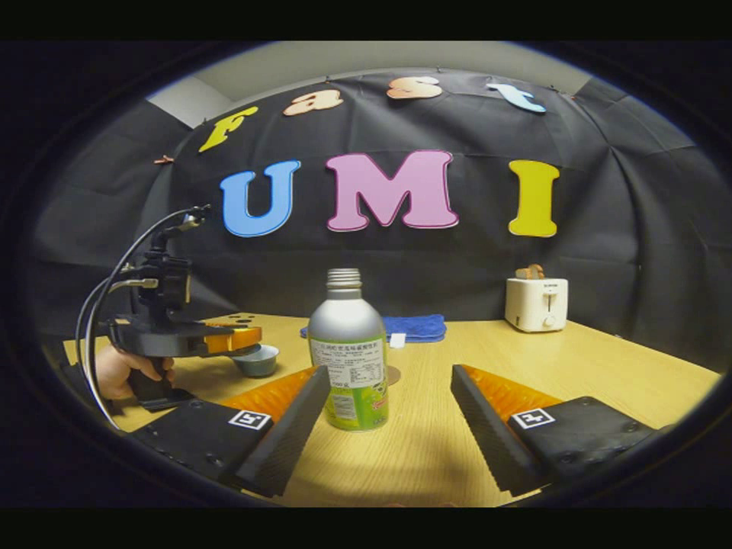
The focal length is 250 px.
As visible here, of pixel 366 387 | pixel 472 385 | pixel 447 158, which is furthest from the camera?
pixel 447 158

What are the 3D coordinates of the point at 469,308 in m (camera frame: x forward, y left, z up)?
(0.670, -0.307, -0.115)

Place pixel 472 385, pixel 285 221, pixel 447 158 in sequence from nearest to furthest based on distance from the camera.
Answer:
pixel 472 385 < pixel 447 158 < pixel 285 221

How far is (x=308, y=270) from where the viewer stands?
72.4 cm

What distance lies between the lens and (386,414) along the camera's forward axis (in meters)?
0.20

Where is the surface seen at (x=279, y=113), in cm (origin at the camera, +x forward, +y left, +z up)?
(63.9, 32.4, 64.0)

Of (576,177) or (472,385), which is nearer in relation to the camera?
(472,385)

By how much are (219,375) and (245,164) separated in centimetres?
72.4

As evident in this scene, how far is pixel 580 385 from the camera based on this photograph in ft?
0.63

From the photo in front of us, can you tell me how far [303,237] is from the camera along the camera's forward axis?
699mm

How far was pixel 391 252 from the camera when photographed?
2.209 ft

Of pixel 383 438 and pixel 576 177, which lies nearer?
pixel 383 438

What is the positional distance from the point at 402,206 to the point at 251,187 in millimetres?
487

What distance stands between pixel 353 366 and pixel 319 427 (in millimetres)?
113

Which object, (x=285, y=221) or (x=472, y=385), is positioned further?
(x=285, y=221)

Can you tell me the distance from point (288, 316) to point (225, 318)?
0.23m

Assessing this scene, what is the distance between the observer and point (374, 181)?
2.088 feet

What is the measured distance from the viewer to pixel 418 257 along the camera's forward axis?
2.174ft

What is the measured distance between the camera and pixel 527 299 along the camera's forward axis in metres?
0.47

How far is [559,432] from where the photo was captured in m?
0.04

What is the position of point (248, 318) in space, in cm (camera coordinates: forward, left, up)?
(75.1, 40.7, -16.5)

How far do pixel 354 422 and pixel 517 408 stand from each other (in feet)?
0.52

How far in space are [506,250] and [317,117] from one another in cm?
75.9
